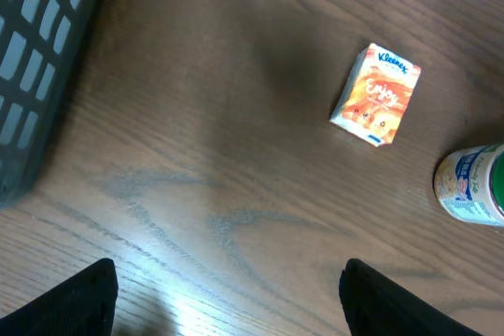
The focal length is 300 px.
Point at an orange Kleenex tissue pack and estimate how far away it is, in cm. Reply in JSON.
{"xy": [371, 107], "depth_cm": 24.9}
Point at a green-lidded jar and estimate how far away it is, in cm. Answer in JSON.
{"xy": [479, 175], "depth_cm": 22.9}
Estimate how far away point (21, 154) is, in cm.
21.0
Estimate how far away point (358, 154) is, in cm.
27.6
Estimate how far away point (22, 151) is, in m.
0.21
